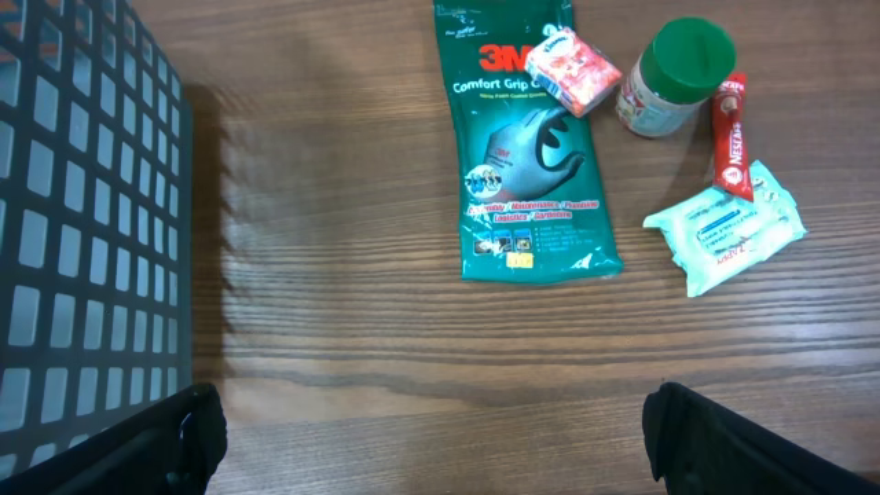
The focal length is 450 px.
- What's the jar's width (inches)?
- Approximately 2.4 inches
